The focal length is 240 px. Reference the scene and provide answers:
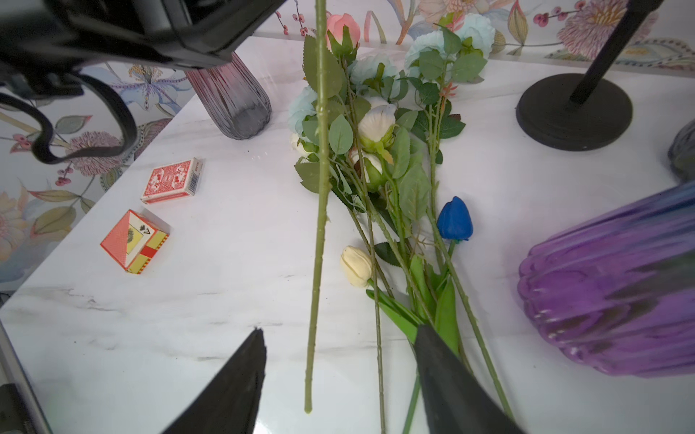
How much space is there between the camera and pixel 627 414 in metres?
0.189

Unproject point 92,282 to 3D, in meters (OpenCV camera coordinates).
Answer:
(-0.391, 0.111, 0.384)

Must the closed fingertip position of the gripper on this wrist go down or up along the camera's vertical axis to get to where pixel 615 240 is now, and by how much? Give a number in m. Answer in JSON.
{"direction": "up", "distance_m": 0.031}

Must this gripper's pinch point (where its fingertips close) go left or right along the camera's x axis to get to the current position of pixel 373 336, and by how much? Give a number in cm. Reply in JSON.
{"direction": "right", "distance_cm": 3.5}

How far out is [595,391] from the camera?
0.649 feet

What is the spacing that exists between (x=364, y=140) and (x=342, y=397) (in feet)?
0.860

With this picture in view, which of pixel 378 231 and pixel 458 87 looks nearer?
pixel 378 231

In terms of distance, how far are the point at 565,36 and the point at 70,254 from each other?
0.864 meters

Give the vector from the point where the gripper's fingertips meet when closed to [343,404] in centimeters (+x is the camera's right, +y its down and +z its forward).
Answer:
(0.3, 12.7, 14.0)

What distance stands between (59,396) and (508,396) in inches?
20.41

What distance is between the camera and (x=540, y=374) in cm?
21.0

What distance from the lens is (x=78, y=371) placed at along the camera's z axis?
12.61 inches

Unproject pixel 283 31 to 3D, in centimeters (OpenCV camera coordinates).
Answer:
(-13.8, -40.9, 60.4)

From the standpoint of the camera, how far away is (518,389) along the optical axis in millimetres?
208

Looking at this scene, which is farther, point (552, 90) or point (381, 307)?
point (552, 90)

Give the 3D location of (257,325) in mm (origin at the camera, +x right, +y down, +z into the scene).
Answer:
(-97, 131, 289)

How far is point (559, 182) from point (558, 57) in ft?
0.756

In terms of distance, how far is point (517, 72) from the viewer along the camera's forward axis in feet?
1.175

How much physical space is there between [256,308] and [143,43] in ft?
0.913

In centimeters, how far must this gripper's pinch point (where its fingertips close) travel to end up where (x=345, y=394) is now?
18.7

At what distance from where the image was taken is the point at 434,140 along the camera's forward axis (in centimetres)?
32.1

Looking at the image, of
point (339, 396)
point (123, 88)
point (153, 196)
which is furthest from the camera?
point (123, 88)

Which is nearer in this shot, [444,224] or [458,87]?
[444,224]

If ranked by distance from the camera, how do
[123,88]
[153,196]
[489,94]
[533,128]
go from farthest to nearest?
[123,88], [153,196], [489,94], [533,128]

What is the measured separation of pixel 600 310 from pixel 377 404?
18.8 centimetres

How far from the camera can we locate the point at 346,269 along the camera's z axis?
26.6cm

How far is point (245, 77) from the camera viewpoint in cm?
38.7
